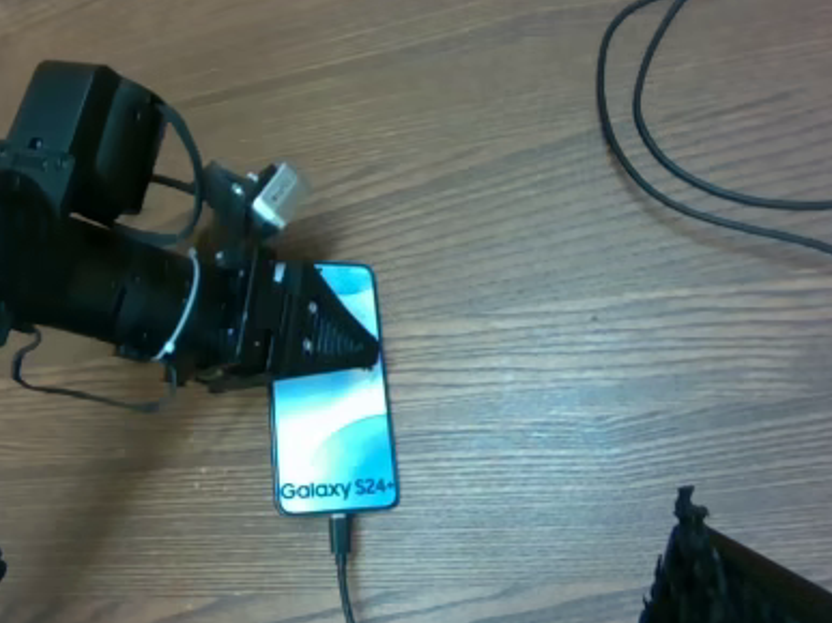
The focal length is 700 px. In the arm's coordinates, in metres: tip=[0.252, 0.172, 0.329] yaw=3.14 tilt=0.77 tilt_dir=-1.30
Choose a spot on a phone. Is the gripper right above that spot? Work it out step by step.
Phone: pixel (327, 409)
Going straight down, the gripper lands at: (471, 530)
Gap right in the image ≈ -0.085 m
Gap up in the image ≈ 0.073 m
Image right, in the arm's axes = (cos(yaw), sin(yaw)) = (cos(3.14), sin(3.14)) = (-1.000, 0.002)
Image up, in the arm's axes = (-sin(yaw), cos(yaw)) = (-0.002, -1.000)
Move = gap right × image right + gap up × image up = -0.085 × (-1.000, 0.002) + 0.073 × (-0.002, -1.000) = (0.085, -0.073) m
Goal = tip + move = (0.252, 0.172) + (0.085, -0.073) = (0.337, 0.099) m
Distance to move = √(0.085² + (-0.073)²) = 0.112 m
Lined up (within 0.02 m)? 0.112 ≥ 0.02, so no
